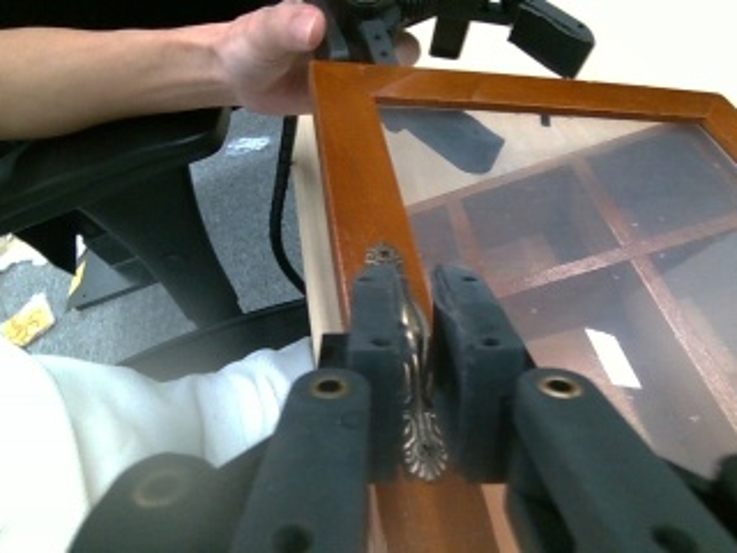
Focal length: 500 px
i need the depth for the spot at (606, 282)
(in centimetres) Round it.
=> The depth is 17 cm.
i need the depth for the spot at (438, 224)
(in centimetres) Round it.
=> 17 cm, roughly.
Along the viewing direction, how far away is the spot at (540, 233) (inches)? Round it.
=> About 7 in from the camera.
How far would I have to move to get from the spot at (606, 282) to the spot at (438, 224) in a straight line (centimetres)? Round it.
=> I'd say 6 cm.
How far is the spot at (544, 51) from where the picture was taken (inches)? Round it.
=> About 10 in from the camera.
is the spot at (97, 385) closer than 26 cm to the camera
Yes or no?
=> no
